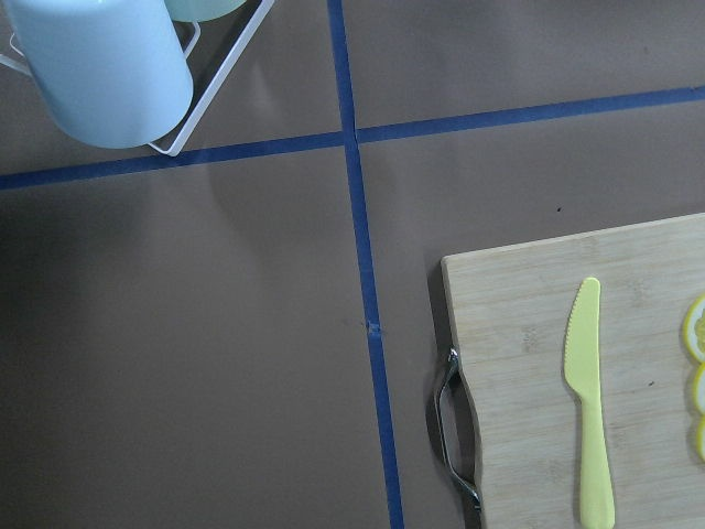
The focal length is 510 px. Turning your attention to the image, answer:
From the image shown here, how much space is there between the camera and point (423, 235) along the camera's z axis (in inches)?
13.93

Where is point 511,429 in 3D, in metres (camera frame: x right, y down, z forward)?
(0.107, 0.109, 0.346)

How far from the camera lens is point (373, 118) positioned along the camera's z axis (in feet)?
1.151

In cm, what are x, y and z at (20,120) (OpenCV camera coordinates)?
(-23.1, -10.2, 35.5)

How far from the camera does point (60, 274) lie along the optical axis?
14.07 inches

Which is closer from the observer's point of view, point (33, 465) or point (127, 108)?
point (127, 108)

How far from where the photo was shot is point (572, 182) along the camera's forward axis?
349 millimetres

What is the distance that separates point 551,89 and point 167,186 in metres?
0.270

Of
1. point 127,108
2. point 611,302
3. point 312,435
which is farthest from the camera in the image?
point 312,435

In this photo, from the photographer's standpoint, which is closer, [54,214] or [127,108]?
[127,108]

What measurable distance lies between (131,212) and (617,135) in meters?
0.337

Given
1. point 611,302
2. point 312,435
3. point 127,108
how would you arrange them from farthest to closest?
point 312,435
point 611,302
point 127,108

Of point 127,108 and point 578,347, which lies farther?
point 578,347

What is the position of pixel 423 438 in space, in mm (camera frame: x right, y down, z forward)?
(50, 120, 360)

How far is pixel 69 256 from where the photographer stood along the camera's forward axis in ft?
1.171

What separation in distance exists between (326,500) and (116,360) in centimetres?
17.8

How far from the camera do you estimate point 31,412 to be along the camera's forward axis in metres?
0.360

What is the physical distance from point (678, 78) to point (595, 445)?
0.831 feet

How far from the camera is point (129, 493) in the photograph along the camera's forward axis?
363 millimetres

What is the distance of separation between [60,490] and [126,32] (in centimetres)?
31.7

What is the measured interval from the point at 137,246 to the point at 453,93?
0.794ft

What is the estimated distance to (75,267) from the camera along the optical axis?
35.7 centimetres

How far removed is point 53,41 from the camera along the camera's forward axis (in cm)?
21.0
